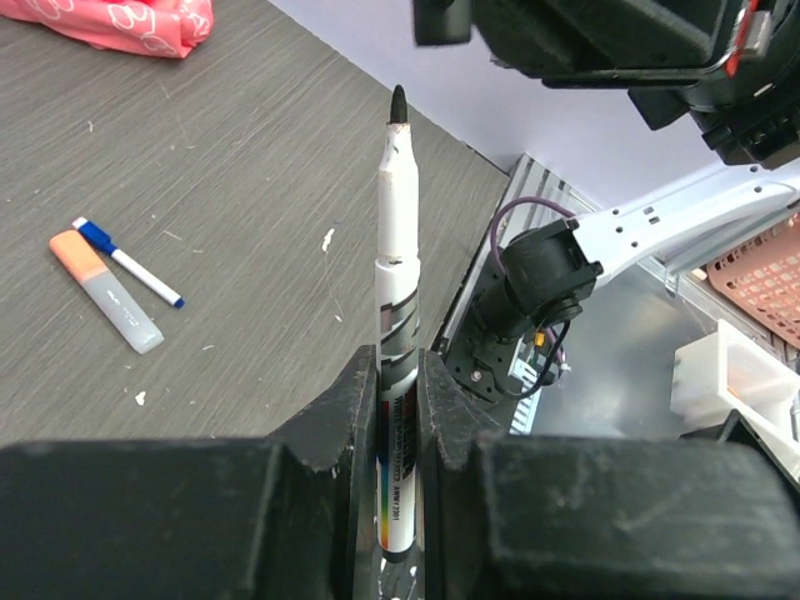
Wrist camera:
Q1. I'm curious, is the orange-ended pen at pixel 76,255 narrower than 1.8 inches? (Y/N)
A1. Y

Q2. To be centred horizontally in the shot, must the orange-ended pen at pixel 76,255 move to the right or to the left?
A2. right

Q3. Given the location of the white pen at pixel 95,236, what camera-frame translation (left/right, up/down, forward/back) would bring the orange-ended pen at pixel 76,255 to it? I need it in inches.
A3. right by 0.2 inches, then up by 0.7 inches, then forward by 0.7 inches

